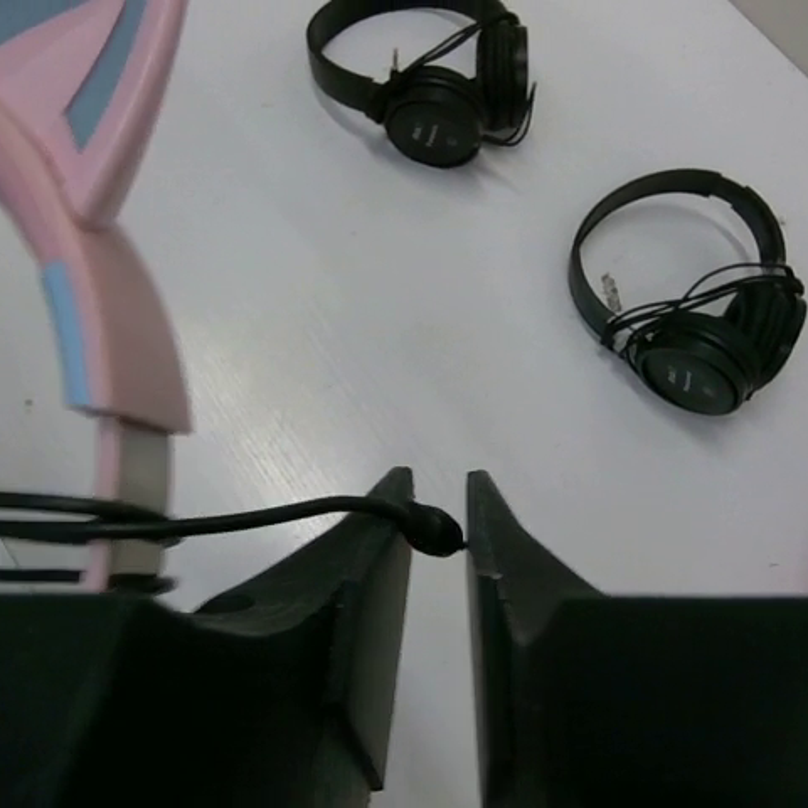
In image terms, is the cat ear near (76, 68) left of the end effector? Yes
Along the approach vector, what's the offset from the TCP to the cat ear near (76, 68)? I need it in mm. Approximately 21 mm
